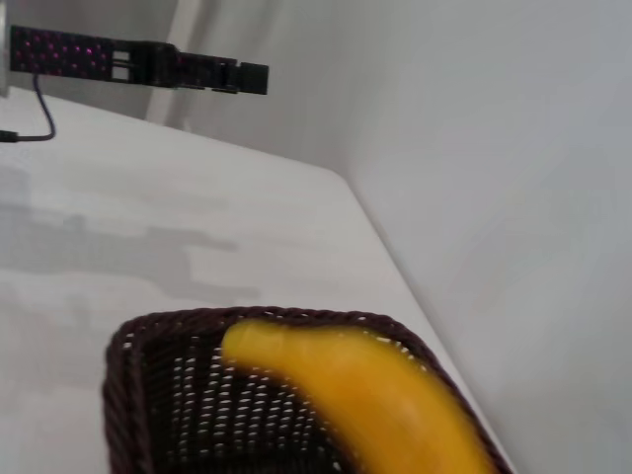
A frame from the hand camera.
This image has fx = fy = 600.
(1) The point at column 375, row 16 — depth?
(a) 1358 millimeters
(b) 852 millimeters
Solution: (b)
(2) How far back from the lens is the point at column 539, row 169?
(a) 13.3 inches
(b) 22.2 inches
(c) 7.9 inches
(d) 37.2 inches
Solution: (b)
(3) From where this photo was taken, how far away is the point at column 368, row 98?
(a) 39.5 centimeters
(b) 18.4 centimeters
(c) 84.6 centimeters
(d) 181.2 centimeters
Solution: (c)
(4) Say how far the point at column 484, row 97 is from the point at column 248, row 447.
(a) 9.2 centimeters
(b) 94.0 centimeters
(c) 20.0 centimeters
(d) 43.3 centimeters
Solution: (d)
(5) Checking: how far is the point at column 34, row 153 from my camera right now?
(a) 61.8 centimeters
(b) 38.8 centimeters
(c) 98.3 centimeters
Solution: (a)
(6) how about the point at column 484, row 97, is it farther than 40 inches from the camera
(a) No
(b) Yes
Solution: (a)
